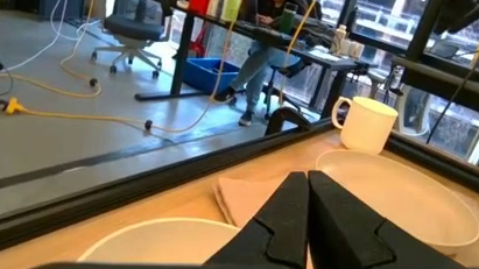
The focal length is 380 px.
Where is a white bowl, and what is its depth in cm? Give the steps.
Location: (410, 198)
Opposite edges: (336, 150), (474, 240)
Span in the image = sqrt((474 - 336)^2 + (240 - 150)^2) = 165 px
Physical span ≈ 22.8 cm
Depth = focal length * physical span / span in the image = 380 * 22.8 / 165 = 52.5 cm
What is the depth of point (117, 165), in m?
1.984
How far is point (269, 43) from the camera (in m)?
2.167
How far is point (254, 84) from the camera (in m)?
3.066
